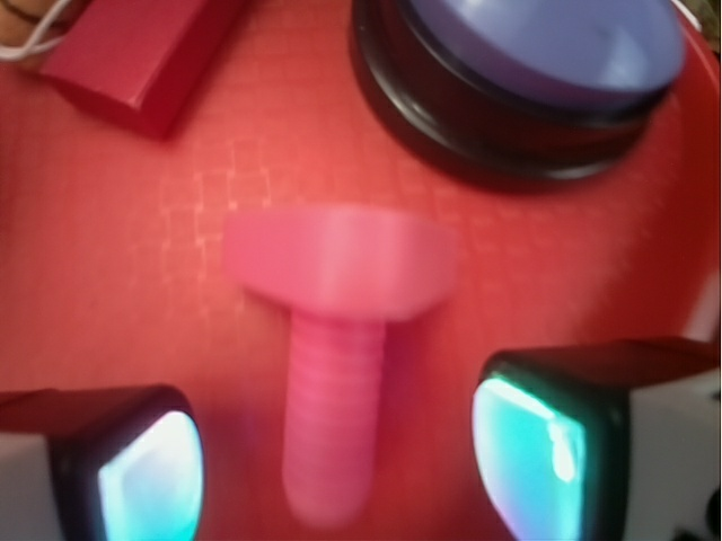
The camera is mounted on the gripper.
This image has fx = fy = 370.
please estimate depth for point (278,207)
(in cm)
9 cm.
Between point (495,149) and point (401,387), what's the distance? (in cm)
6 cm.
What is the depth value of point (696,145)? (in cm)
10 cm.
